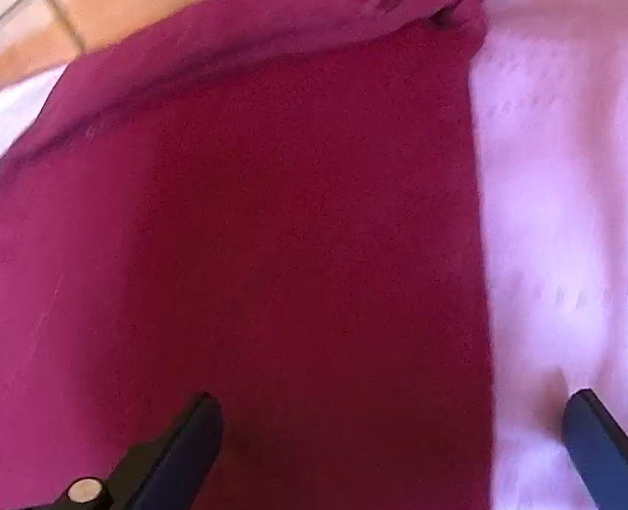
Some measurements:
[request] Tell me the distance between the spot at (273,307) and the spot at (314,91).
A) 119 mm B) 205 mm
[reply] A
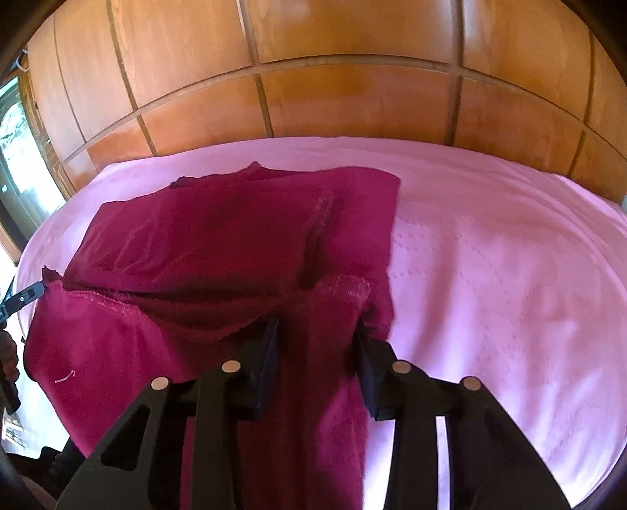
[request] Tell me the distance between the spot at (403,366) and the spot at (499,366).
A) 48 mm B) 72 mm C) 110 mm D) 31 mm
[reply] C
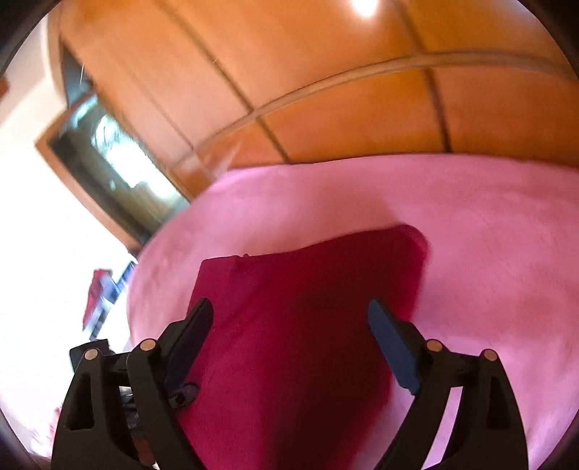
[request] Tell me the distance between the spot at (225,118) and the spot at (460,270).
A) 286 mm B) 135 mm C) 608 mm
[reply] C
